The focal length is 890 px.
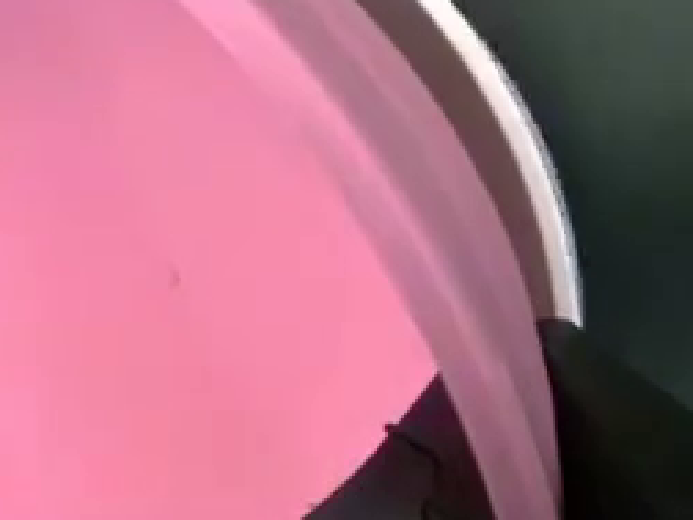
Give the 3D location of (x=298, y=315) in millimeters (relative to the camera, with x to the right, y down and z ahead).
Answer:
(-6, 7, 121)

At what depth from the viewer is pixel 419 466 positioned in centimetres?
6.9

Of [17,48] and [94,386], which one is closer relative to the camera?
[17,48]

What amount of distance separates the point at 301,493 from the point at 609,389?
59 mm

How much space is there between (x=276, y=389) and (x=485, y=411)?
61 millimetres

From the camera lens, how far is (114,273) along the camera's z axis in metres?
0.135

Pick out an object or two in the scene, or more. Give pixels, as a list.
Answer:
- white bowl [499, 144]

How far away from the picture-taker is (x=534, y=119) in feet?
0.677

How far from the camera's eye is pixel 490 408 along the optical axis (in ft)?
0.231

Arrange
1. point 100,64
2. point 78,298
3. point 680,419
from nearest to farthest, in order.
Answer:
1. point 680,419
2. point 100,64
3. point 78,298

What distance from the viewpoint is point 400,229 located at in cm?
6.5

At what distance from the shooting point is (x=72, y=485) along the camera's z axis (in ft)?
0.473

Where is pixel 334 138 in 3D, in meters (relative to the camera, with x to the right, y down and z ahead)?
(-0.001, -0.009, 0.063)

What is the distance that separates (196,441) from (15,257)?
0.126 ft

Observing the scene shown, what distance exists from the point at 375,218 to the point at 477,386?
1.6cm

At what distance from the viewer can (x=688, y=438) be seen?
0.072 m

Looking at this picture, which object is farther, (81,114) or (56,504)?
(56,504)

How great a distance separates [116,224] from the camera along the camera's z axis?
13.0cm
